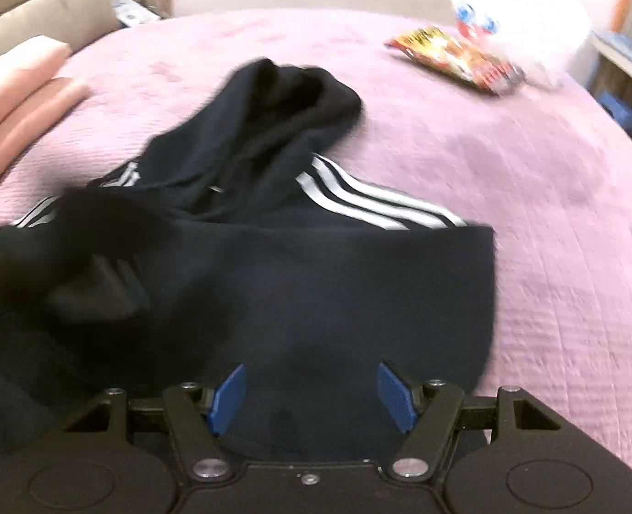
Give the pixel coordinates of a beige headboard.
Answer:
(33,7)

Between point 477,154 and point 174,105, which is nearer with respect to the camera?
point 477,154

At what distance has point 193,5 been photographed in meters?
1.496

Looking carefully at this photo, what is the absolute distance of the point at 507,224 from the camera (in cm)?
32.4

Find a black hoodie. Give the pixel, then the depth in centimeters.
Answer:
[308, 259], 26.0 centimeters

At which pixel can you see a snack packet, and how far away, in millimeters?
(454, 59), 537 millimeters

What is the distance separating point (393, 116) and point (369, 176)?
154mm

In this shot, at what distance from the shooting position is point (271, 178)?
1.056 ft

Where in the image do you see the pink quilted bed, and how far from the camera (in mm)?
[537,194], 360 mm

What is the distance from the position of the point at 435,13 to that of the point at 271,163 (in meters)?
1.710

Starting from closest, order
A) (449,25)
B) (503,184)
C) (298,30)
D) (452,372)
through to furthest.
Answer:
(452,372), (503,184), (298,30), (449,25)

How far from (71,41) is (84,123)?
3.062 ft

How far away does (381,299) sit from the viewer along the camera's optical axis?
9.48 inches

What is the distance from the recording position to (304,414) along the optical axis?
187mm

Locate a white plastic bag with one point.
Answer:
(519, 20)

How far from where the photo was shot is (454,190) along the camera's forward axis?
35.5 cm

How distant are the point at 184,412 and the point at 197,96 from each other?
572 millimetres

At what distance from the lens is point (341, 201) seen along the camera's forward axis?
1.038 feet

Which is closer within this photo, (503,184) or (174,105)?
(503,184)

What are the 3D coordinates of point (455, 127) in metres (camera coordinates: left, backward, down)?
(-0.205, -0.446, -0.194)

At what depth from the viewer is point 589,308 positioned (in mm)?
258

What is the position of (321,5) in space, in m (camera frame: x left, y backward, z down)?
(-0.032, -1.448, -1.350)
